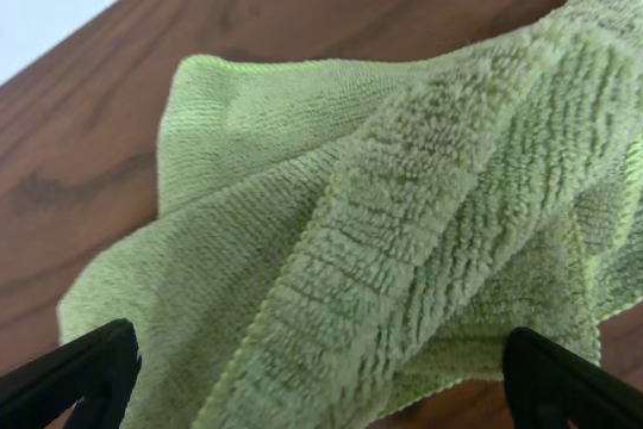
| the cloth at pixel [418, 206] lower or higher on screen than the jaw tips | Higher. |
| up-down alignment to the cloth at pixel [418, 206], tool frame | 4 cm up. |
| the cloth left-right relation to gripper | Right. |
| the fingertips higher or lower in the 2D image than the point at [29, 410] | Higher. |
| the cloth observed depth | 8 cm. |
